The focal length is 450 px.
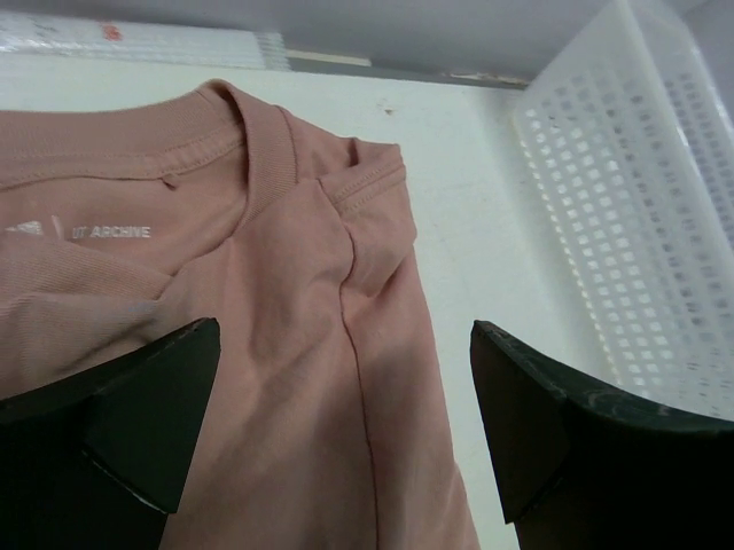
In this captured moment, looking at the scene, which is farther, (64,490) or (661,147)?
(661,147)

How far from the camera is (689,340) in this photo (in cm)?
29.6

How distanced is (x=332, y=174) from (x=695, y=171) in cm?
21.9

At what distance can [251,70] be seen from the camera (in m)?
0.199

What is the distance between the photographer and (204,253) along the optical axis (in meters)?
0.165

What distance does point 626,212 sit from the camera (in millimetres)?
301

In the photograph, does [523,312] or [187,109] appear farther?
[523,312]

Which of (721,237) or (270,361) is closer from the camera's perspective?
(270,361)

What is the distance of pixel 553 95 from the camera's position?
0.319 meters

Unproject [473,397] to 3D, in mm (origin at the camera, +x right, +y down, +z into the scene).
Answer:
(60, 62, 235)

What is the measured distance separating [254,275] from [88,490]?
9.8cm

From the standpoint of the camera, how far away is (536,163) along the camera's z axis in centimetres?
35.0

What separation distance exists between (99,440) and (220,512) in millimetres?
73

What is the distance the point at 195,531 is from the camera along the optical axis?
0.443 ft

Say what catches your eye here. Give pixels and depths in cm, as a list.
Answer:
- collar (270, 149): 18.2 cm

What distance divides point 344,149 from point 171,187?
83mm

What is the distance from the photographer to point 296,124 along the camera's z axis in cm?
19.2

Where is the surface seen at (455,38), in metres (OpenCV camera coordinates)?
(0.065, -0.161, 0.298)
